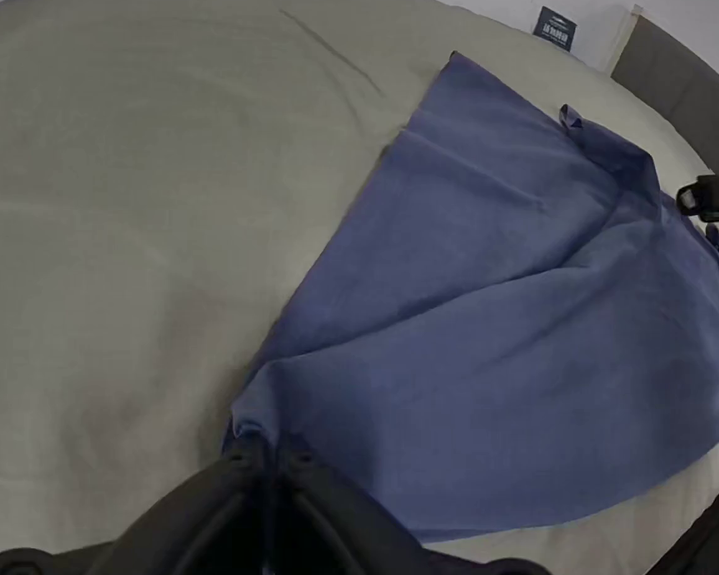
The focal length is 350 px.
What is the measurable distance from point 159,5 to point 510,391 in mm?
588

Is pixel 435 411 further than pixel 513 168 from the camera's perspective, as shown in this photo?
No

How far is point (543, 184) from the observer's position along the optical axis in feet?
0.825

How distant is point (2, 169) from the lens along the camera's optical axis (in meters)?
0.132

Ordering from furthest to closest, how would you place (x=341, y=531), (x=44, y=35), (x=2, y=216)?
1. (x=44, y=35)
2. (x=2, y=216)
3. (x=341, y=531)

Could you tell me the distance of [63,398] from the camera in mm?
93

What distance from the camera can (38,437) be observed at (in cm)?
8.2

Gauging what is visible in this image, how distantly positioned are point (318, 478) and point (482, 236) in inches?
6.51

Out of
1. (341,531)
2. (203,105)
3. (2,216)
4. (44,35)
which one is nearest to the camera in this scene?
(341,531)

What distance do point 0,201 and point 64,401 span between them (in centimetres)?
13.6

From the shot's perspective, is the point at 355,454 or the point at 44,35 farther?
the point at 44,35

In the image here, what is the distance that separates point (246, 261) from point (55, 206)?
0.365 ft

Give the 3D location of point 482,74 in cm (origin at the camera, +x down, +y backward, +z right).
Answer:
(-22.6, -33.1, 14.5)

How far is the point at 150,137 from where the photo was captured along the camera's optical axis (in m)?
0.172

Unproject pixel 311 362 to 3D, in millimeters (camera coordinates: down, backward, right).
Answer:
(29, -133, -18)

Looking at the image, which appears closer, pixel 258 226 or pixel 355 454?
pixel 355 454

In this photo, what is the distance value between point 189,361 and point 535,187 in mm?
258

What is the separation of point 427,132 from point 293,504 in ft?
0.800

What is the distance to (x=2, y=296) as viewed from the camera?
0.328 feet

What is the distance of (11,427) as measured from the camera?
0.258ft

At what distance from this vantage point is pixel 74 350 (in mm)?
103

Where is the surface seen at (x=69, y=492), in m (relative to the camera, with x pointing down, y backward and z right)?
(0.073, -0.078, -0.094)

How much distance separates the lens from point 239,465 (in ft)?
0.277
